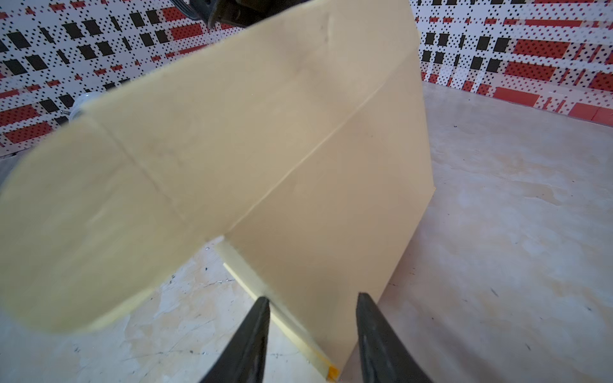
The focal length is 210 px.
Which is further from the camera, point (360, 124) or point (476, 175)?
point (476, 175)

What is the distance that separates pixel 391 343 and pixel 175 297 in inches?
7.80

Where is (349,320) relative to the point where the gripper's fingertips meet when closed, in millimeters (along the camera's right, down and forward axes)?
(24, 22, 29)

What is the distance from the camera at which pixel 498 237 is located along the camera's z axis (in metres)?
0.200

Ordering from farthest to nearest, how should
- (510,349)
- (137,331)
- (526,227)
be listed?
1. (526,227)
2. (137,331)
3. (510,349)

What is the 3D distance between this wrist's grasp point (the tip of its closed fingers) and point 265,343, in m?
0.021

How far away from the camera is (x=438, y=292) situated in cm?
17.2

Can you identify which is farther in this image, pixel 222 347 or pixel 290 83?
pixel 222 347

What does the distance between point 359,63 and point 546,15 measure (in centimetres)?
46.4

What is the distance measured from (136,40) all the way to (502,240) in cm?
70.9

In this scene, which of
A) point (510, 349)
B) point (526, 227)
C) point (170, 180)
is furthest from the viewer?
point (526, 227)

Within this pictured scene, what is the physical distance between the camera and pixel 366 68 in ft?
0.378

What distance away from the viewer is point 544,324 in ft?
0.492

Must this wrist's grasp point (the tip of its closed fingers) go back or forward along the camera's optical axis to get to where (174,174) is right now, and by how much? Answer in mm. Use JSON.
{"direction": "back", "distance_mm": 34}

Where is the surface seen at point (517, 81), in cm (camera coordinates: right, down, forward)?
(39.1, -18.6, 40.5)

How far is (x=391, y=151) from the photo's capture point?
0.143 metres

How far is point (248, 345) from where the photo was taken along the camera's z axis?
0.066 metres

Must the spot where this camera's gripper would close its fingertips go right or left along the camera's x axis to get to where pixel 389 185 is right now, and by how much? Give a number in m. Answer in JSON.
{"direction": "right", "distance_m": 0.054}

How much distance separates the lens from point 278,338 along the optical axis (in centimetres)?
16.0

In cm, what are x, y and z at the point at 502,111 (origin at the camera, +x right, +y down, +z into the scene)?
(31.7, -11.6, 35.5)

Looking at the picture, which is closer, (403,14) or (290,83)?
(290,83)

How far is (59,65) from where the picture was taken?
42.4 cm

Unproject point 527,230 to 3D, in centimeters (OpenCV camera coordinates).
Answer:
(20.4, 3.9, 20.2)

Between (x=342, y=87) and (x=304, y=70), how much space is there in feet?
0.081

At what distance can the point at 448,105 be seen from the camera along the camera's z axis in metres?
0.389

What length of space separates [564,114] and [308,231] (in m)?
0.532

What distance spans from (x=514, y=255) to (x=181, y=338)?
28.4 centimetres
